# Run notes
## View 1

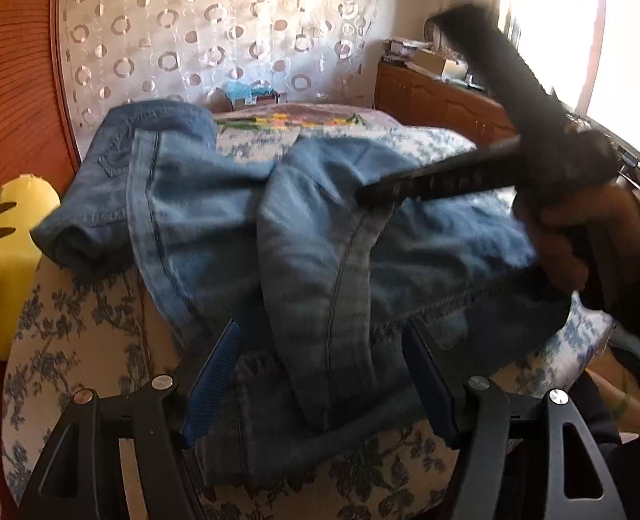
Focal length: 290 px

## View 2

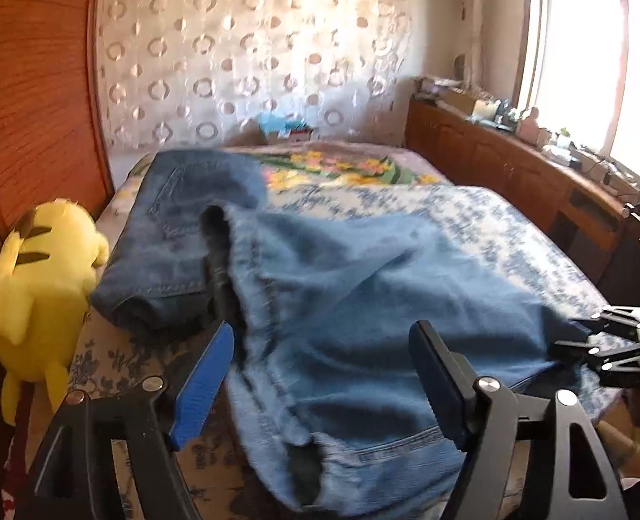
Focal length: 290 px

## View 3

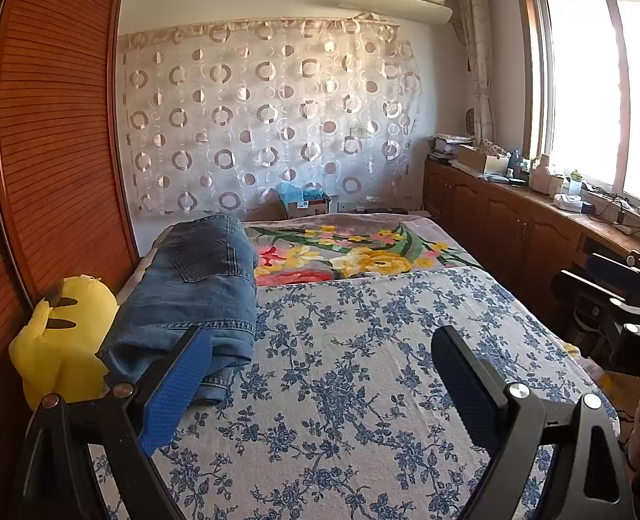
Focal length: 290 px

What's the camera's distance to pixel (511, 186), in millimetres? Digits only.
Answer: 1421
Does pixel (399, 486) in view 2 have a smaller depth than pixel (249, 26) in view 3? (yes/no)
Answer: yes
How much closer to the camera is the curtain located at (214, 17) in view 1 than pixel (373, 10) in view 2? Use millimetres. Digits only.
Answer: 203
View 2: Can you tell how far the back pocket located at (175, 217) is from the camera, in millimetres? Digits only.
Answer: 293
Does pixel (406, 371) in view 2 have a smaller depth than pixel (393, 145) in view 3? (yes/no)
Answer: yes
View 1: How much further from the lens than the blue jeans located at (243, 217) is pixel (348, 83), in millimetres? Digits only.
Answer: 1727
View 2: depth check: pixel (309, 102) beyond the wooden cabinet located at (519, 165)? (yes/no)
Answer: yes
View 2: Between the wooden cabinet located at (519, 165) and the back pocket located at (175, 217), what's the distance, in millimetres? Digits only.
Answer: 1593
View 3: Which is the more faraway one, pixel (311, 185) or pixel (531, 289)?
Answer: pixel (311, 185)
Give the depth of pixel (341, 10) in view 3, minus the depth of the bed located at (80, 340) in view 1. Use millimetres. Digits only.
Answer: 1386
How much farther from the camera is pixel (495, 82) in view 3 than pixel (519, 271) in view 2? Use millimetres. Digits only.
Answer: 1323
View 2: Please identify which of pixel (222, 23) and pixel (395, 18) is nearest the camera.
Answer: pixel (222, 23)
